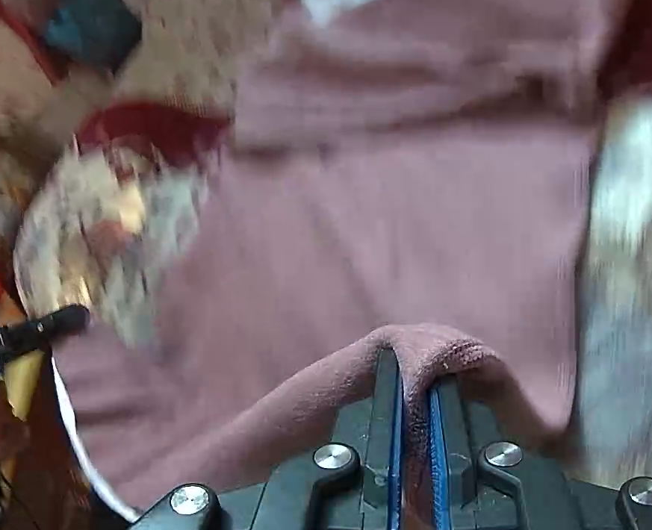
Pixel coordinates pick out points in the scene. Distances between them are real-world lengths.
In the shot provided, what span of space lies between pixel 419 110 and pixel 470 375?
22.8 centimetres

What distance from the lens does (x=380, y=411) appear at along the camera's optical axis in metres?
0.093

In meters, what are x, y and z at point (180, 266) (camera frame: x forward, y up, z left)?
(0.395, -0.002, 0.129)

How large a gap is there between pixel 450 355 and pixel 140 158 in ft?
2.207

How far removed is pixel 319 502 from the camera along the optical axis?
7.0 centimetres

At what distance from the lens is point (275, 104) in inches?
15.74

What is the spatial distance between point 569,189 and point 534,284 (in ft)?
0.175

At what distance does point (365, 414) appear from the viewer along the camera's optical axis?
0.309 ft

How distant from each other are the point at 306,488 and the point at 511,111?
0.249 metres

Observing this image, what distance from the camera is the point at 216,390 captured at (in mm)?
313

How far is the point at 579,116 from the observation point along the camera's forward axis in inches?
8.75

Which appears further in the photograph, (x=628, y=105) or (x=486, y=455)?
(x=628, y=105)

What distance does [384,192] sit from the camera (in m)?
0.286

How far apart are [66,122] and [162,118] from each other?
107.3 centimetres

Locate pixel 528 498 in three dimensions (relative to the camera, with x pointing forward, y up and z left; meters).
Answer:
(0.062, -0.038, -0.031)

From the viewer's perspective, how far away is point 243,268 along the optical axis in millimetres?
346

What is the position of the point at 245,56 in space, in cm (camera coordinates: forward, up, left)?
(69.7, 33.8, 14.2)

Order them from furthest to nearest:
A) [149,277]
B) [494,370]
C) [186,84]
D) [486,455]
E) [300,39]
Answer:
[186,84] > [149,277] > [300,39] > [494,370] > [486,455]

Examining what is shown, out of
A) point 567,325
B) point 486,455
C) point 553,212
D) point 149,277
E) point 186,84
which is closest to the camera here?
point 486,455

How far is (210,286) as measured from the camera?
1.200ft

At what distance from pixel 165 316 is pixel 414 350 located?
0.320 metres

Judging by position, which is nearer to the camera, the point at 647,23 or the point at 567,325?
the point at 567,325

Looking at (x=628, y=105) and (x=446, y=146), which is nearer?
(x=628, y=105)
